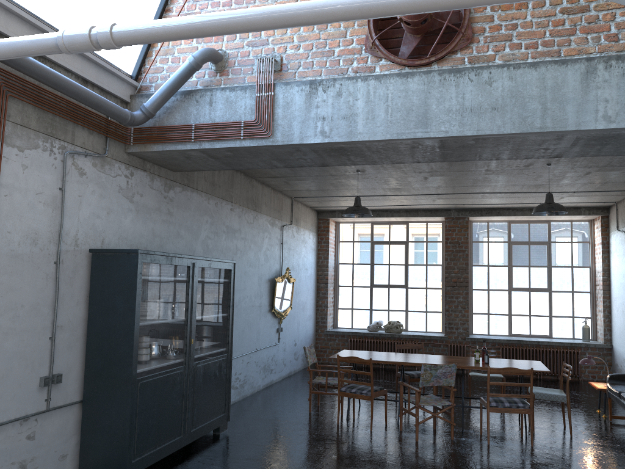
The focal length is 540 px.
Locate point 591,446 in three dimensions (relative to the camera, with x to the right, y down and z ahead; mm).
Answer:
(3583, 2727, 6960)

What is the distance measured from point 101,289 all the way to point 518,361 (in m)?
6.12

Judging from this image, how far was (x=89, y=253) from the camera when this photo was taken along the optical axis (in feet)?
18.2

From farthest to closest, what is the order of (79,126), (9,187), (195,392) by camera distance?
(195,392)
(79,126)
(9,187)

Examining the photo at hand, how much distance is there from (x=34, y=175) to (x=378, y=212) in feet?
31.9

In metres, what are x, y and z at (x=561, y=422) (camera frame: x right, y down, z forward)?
(3.78, 2.85, 8.21)

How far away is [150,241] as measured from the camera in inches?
260

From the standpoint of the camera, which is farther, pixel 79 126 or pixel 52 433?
pixel 79 126

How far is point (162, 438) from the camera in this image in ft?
19.0

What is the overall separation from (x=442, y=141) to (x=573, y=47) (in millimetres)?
1433

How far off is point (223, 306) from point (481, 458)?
371cm

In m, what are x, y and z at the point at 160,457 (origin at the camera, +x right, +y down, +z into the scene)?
(-1.61, 2.37, 5.74)

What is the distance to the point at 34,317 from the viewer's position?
483 cm

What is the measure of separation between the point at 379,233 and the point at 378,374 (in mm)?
3865

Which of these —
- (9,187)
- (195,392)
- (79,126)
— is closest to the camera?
(9,187)

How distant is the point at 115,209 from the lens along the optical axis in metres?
5.94

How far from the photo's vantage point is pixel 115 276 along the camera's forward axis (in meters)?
5.38

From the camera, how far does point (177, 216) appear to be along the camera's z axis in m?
7.22

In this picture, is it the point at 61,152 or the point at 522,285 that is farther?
the point at 522,285

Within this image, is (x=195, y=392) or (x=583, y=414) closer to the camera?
(x=195, y=392)

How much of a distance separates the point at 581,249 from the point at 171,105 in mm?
10867

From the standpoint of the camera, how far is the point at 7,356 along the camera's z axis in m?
4.55

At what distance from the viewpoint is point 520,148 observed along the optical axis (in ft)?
18.1
